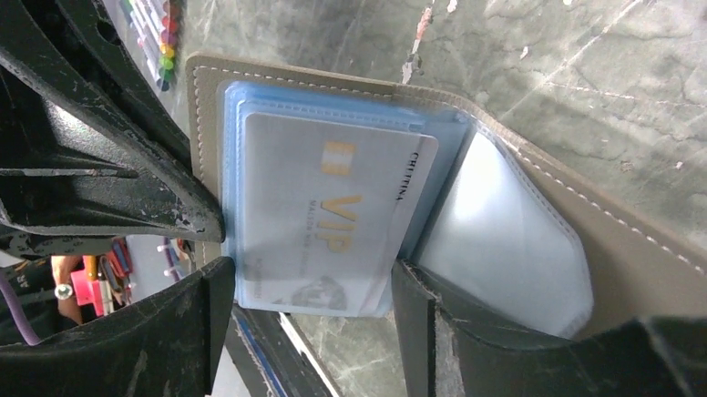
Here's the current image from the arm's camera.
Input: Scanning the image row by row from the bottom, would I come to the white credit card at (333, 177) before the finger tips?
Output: no
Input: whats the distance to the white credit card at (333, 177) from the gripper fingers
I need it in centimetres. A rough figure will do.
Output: 4 centimeters
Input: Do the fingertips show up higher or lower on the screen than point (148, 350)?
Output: higher
